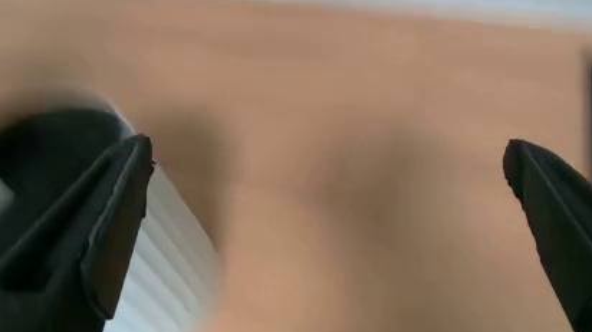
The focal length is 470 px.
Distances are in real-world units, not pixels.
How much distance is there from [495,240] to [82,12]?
2.492ft

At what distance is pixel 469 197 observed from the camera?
498mm

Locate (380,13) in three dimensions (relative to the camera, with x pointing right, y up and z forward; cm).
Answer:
(12.4, 22.4, 69.2)

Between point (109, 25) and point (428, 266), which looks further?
point (109, 25)

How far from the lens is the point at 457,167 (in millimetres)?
523

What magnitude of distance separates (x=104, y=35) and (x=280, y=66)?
12.74 inches

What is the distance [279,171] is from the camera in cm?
55.1

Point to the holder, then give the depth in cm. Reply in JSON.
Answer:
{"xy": [150, 280], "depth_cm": 34.2}

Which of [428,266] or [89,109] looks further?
[428,266]

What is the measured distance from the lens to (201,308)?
0.438m

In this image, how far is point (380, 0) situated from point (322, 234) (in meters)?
0.383

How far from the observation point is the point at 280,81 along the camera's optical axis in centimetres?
64.5

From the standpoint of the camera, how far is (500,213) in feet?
1.579

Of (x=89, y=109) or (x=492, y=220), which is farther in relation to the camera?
(x=492, y=220)

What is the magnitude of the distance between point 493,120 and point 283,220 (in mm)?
275

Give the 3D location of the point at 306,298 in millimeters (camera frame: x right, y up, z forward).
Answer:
(10, -127, 454)

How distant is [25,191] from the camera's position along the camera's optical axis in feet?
1.049

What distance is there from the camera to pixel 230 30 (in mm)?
730
